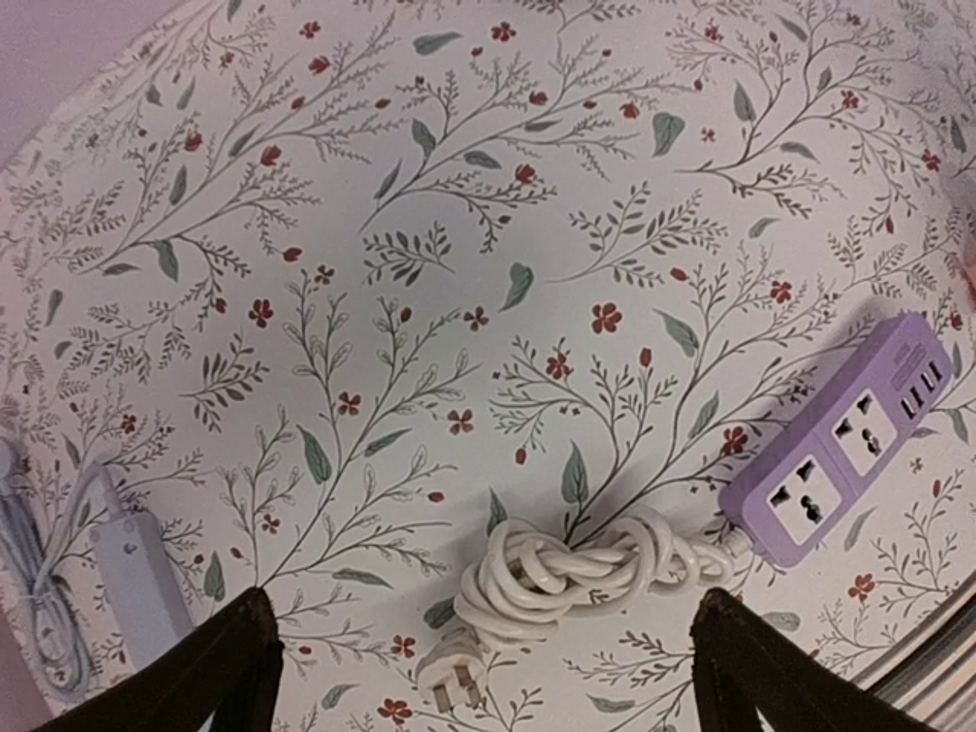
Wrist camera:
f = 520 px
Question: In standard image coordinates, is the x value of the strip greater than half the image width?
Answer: yes

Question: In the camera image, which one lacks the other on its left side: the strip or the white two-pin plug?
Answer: the white two-pin plug

